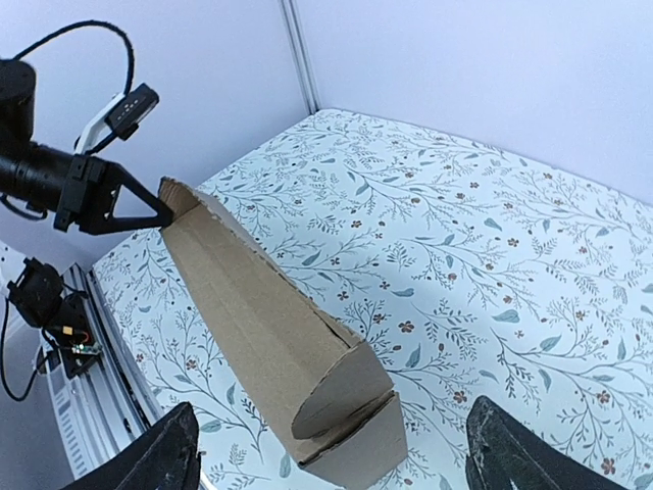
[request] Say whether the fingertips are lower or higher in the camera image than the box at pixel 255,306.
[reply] In the camera image, the fingertips appear lower than the box at pixel 255,306.
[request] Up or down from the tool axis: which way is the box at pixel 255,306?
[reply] Move down.
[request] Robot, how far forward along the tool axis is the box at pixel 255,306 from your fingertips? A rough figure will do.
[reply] Around 0.14 meters forward.
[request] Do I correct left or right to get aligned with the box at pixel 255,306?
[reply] Left, no doubt.
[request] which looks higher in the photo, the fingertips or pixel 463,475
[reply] In the photo, the fingertips appear higher than pixel 463,475.
